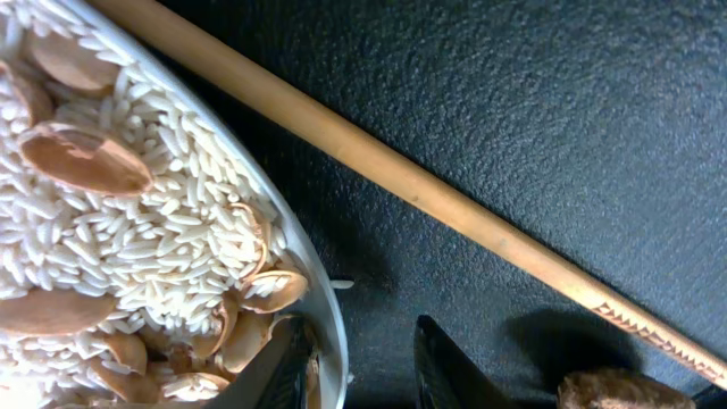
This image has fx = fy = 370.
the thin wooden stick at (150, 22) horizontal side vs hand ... left
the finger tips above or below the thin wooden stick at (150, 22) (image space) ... below
